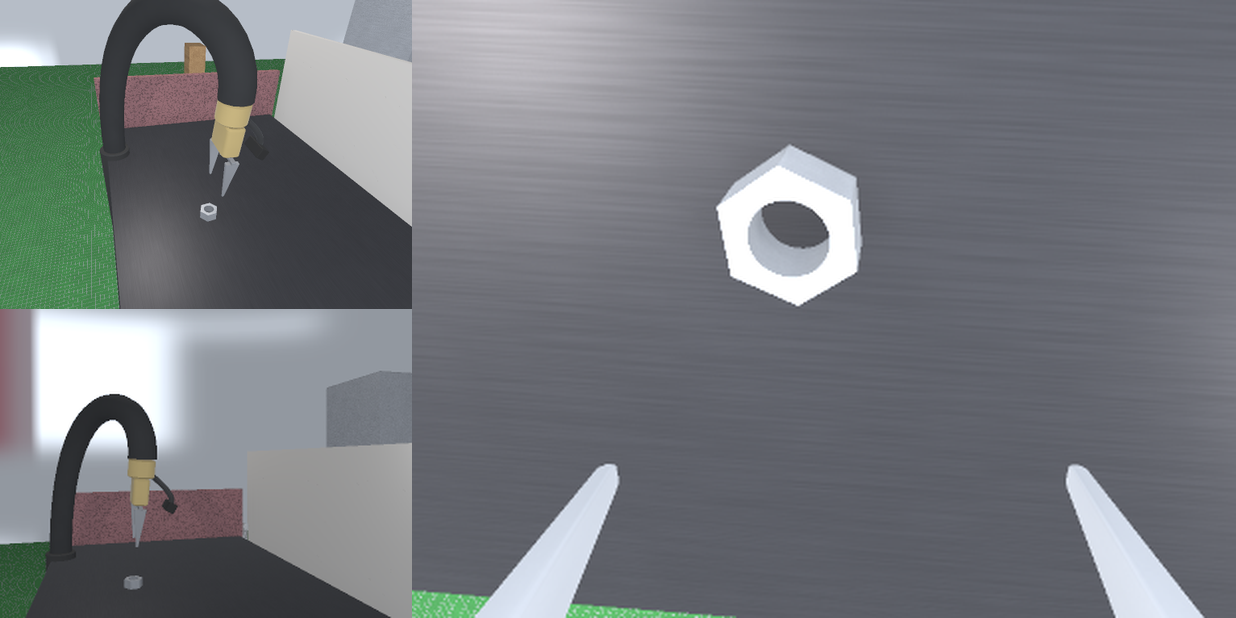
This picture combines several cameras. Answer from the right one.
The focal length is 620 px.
Operator: Measure how far the nut seen at column 776, row 258 and the spot at pixel column 654, row 115 are from each other.
a: 8.6 cm b: 5.5 cm c: 20.9 cm d: 13.4 cm
Robot: b
Operator: Estimate how far the spot at pixel column 420, row 103 lies from the spot at pixel column 1029, row 370 in the physical scene.
a: 10.3 cm b: 2.4 cm c: 4.9 cm d: 21.4 cm
Robot: d
Operator: What's the depth to the nut seen at column 776, row 258?
a: 19.7 cm b: 9.6 cm c: 4.7 cm
Robot: a
Operator: Determine whether the spot at pixel column 999, row 322 or the spot at pixel column 618, row 515 is closer to the camera.
a: the spot at pixel column 999, row 322 b: the spot at pixel column 618, row 515
Robot: a
Operator: Is the spot at pixel column 1029, row 370 set back farther from the camera than the spot at pixel column 654, row 115?
a: No b: Yes
Robot: b
Operator: Range to the spot at pixel column 470, row 514?
a: 29.7 cm b: 15.6 cm
Robot: a
